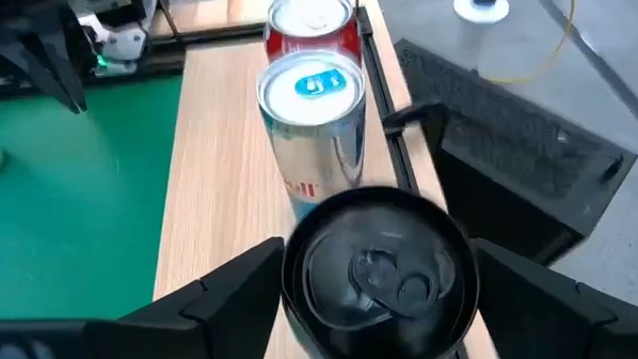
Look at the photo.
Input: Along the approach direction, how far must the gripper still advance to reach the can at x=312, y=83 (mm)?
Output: 77
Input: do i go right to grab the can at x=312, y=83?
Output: Nope
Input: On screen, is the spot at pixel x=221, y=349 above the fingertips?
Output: Nope
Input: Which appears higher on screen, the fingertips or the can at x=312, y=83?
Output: The can at x=312, y=83
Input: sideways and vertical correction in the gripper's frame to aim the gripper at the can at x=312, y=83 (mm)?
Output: 27 left, 47 up
